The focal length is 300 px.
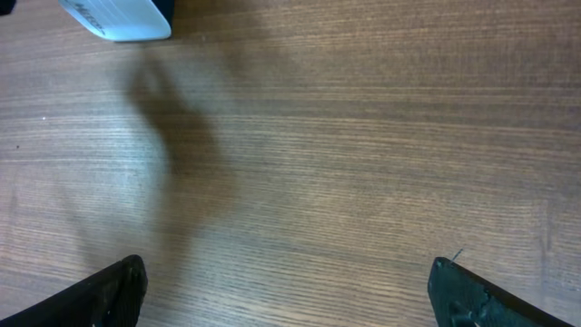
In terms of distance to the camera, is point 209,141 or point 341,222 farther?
point 209,141

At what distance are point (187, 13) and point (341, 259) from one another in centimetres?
25.0

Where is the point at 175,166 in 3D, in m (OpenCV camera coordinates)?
(-0.094, 0.003, 0.248)

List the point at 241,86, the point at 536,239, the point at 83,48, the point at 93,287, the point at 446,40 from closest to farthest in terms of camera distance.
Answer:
the point at 93,287 < the point at 536,239 < the point at 446,40 < the point at 241,86 < the point at 83,48

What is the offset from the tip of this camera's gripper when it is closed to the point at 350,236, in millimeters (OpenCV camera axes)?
(44, 16, 108)

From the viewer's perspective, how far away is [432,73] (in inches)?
8.06

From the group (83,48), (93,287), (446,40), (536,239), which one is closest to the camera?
(93,287)

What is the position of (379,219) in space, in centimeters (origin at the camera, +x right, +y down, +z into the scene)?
(6.2, 3.8, 20.0)

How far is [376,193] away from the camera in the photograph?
20.3cm

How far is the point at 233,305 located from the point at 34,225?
0.216 m

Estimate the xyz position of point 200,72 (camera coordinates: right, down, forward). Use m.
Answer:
(-0.076, -0.079, 0.256)

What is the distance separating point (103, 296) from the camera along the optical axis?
73 mm

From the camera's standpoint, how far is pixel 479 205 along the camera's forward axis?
18.5cm

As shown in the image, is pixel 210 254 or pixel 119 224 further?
pixel 119 224

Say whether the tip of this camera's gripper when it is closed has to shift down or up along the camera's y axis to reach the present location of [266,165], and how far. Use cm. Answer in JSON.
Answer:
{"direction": "up", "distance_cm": 3.3}

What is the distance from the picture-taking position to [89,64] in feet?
0.956

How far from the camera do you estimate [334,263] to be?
20.3cm

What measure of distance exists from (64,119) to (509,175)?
38.0 cm

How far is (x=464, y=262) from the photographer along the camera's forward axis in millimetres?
183

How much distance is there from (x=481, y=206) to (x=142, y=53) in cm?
30.5

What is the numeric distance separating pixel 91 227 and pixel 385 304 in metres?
0.252

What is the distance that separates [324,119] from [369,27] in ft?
0.255

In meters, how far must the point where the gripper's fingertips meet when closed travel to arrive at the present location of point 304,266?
0.120

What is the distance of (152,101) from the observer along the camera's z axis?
0.264 meters

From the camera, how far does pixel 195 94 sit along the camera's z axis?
253 millimetres

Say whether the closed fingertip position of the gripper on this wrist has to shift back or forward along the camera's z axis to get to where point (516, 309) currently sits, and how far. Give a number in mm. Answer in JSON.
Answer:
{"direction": "back", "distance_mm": 33}

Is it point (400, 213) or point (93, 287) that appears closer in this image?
point (93, 287)
